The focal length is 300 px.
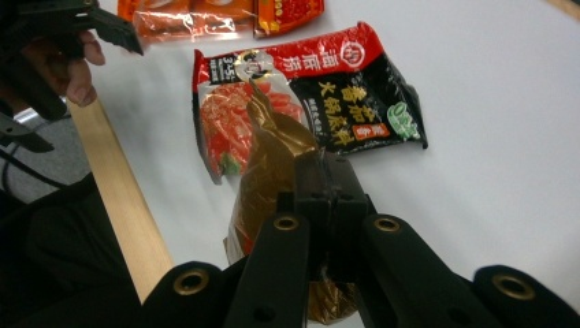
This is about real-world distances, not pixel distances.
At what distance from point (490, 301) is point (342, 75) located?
283mm

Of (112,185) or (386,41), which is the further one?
(386,41)

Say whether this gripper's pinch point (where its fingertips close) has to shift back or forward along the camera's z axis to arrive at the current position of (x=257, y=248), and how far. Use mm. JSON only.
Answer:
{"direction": "back", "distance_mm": 47}

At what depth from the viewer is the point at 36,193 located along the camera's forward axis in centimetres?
108.3

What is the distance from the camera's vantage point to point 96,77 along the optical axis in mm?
359

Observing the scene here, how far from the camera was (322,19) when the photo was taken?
0.366 metres

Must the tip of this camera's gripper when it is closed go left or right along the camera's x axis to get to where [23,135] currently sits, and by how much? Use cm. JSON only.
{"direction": "left", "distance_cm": 16.2}

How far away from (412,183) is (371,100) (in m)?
0.090

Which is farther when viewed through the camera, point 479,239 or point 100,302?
point 100,302

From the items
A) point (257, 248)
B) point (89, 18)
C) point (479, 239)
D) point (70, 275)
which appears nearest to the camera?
point (257, 248)

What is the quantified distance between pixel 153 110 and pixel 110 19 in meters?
0.127

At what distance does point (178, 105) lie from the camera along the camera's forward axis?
0.332 metres

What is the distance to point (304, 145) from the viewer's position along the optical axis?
0.131 meters

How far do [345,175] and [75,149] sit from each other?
1328 mm

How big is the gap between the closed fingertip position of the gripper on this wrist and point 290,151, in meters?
0.021

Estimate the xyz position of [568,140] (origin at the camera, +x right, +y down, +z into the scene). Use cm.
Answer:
(26.2, -2.2, 27.7)

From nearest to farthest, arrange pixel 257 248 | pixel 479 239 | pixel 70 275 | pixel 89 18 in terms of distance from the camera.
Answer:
1. pixel 257 248
2. pixel 89 18
3. pixel 479 239
4. pixel 70 275

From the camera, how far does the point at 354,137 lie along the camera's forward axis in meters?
0.273

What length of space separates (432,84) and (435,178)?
10.8cm

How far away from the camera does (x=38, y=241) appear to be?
1.038 feet

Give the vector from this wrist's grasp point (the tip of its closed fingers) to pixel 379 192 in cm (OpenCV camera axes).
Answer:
(7.4, 2.0, 16.1)

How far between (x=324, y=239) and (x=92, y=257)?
344 mm

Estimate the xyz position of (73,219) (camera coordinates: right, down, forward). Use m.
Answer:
(-0.250, 0.065, 0.342)

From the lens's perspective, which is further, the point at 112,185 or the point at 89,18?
the point at 112,185

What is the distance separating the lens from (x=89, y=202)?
36.2 cm

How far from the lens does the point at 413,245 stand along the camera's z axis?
6.6 centimetres

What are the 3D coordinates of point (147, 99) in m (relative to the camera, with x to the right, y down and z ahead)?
(-0.163, -0.074, 0.339)
